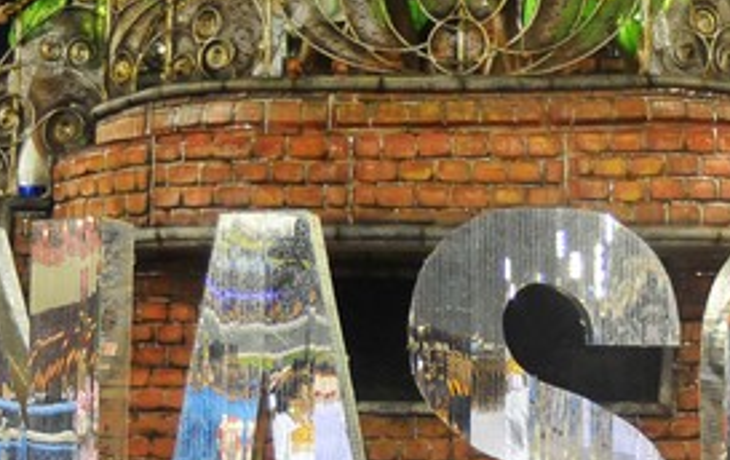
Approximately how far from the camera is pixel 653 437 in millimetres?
5775

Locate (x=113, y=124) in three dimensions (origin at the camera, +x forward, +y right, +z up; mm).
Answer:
(6295, -1187, 502)

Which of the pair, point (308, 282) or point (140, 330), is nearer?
point (308, 282)

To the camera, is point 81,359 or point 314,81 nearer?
point 81,359

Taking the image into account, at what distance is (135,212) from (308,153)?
0.89 meters

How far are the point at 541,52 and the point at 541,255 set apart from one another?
1999 mm

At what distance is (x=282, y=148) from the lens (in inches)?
225

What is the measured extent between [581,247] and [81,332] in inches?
60.5

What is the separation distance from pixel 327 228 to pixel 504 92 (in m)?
0.97

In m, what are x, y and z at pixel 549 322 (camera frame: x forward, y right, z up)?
(6.14, 0.86, -0.43)

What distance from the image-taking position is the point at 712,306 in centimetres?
389

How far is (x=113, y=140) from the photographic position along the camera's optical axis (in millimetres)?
6264

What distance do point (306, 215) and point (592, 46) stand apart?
2231 mm

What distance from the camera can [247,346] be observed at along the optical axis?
3.95 m

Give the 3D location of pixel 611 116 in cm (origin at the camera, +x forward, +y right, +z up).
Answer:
(560, 105, 49)

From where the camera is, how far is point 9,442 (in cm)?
419

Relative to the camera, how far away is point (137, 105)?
6144 millimetres

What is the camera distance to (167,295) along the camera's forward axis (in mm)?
6163

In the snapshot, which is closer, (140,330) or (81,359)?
(81,359)

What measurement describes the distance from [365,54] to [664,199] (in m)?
1.44

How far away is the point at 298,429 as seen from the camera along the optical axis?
3.89 m
